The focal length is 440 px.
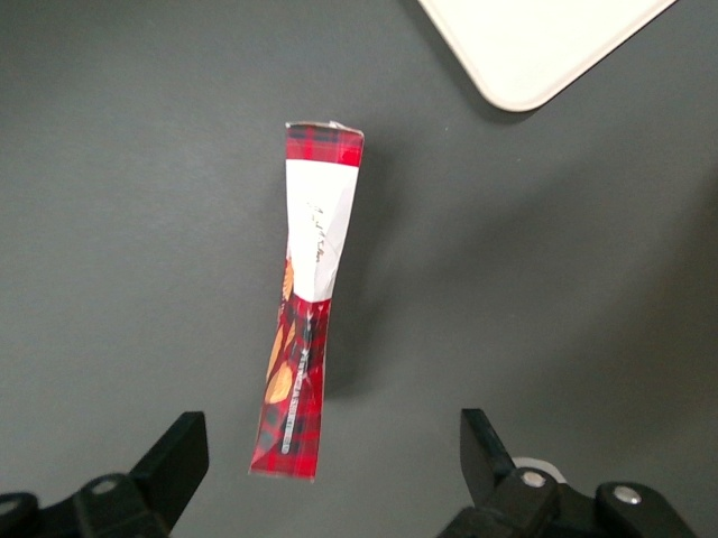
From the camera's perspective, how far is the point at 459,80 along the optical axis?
0.31 meters

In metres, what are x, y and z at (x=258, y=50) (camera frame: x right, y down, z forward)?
(-0.073, -0.158, 0.305)

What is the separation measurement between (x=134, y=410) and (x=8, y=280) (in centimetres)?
14.0

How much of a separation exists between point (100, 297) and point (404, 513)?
322 millimetres

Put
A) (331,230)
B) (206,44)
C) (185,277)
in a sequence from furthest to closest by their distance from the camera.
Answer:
(185,277)
(206,44)
(331,230)

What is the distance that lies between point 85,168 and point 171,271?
0.314ft

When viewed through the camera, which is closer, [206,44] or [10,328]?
[206,44]

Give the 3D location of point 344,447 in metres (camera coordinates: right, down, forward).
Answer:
(-0.015, 0.151, 0.378)

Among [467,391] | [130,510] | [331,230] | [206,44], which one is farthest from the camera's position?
[467,391]

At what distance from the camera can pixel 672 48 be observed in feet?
1.03

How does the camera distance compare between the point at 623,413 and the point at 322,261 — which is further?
the point at 623,413

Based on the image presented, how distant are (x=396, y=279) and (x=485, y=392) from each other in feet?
0.42

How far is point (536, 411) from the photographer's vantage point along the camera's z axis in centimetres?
37.7

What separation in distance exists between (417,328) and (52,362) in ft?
0.98

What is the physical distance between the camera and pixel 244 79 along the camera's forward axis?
0.31 m

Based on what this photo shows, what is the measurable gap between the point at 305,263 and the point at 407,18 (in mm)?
199

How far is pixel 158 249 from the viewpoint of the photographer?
0.33m

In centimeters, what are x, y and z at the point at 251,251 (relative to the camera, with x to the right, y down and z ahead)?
(-8.5, -1.8, 33.7)

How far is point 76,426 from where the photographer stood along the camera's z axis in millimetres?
365

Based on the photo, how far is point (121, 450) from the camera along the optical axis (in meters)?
0.37

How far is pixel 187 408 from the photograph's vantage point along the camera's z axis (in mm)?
365

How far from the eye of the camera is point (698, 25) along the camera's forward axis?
1.021 feet

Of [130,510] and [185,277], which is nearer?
[130,510]
